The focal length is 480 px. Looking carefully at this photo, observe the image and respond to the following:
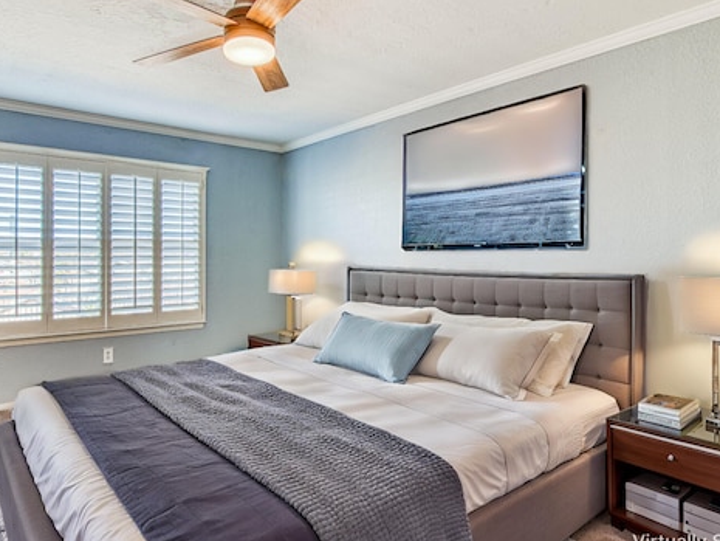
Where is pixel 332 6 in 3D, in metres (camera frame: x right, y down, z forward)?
(-0.15, -1.32, 2.36)

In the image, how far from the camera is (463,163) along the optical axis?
3.59 m

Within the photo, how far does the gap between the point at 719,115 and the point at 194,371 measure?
10.2ft

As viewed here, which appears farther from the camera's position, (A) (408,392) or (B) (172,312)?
(B) (172,312)

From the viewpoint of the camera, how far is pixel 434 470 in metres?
1.69

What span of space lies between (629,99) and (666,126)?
251 mm

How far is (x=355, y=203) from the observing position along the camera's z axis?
4.48 metres

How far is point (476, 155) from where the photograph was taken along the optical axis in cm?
352

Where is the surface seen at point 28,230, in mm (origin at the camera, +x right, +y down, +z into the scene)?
(-2714, -328, 3661)

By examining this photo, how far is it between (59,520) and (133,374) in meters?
1.26

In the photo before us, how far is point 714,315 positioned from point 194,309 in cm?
403

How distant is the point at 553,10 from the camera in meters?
2.49

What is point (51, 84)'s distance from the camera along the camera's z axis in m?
3.25

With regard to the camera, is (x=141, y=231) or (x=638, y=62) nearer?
(x=638, y=62)

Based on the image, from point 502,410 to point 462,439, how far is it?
1.49 feet

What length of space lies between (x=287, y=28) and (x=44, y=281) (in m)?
2.90

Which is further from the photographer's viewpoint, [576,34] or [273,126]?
[273,126]

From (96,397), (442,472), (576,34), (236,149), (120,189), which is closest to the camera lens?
(442,472)

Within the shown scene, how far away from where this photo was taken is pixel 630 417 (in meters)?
2.52

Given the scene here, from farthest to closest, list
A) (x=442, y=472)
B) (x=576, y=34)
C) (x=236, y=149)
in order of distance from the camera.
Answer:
(x=236, y=149) → (x=576, y=34) → (x=442, y=472)

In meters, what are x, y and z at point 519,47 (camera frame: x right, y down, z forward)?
(0.94, -1.33, 2.92)

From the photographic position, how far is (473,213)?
11.7ft

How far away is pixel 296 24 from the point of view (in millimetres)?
2521
